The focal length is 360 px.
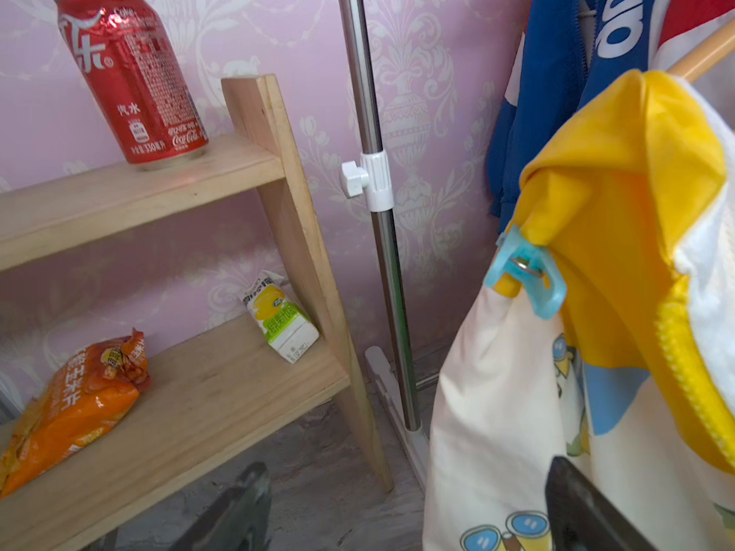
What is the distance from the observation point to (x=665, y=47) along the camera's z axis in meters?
0.241

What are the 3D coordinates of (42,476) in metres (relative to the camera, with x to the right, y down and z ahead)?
(-0.298, 0.174, 0.378)

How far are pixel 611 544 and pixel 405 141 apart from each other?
54.8 centimetres

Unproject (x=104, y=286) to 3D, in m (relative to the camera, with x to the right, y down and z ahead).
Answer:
(-0.328, 0.012, 0.503)

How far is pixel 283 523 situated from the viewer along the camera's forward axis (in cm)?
49.9

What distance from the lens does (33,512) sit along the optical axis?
0.349 metres

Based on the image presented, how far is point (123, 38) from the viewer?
0.278 meters

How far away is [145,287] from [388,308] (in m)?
0.332

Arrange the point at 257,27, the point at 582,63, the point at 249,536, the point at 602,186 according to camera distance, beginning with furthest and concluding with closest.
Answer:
the point at 257,27
the point at 582,63
the point at 602,186
the point at 249,536

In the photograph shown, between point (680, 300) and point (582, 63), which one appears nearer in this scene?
point (680, 300)

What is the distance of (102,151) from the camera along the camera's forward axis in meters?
0.444

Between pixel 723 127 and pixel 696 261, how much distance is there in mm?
37

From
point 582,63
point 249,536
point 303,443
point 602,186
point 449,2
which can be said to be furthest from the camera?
point 303,443

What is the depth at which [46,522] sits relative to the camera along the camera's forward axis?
1.109ft

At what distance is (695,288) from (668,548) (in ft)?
0.480

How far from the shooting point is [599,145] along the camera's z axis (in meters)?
0.106

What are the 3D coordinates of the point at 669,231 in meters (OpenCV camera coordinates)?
(0.082, -0.011, 0.090)

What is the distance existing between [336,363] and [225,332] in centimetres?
17.8

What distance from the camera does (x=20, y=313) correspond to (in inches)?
19.11

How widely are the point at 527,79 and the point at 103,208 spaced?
0.450m

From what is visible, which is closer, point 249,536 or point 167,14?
point 249,536

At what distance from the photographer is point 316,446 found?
584 mm

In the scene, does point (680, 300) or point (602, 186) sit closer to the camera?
point (680, 300)
